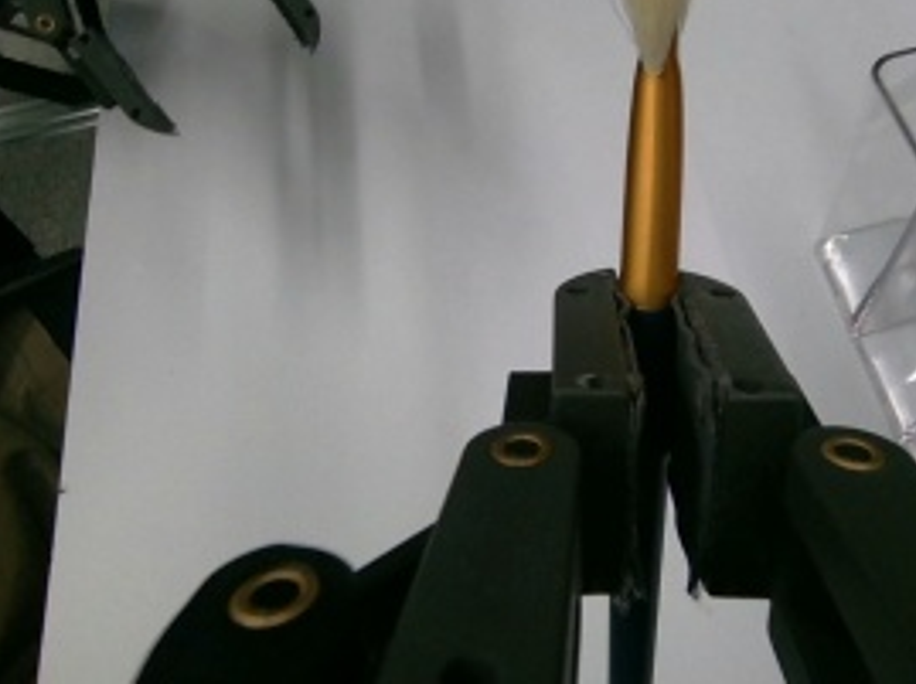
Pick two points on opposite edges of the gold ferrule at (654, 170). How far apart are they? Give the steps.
Physical size ~ 3.0 cm
Edges: (646, 308), (661, 70)
Apparent size = sqrt((661 - 646)**2 + (308 - 70)**2) = 238 px
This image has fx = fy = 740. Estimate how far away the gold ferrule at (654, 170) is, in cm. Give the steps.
Distance from the camera = focal length * physical size / apparent size = 740 * 3.0 / 238 = 9.3 cm
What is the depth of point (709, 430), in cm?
7.5
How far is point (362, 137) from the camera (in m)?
0.353
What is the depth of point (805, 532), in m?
0.065
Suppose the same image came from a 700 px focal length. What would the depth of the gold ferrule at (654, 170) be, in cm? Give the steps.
Distance from the camera = focal length * physical size / apparent size = 700 * 3.0 / 238 = 8.8 cm
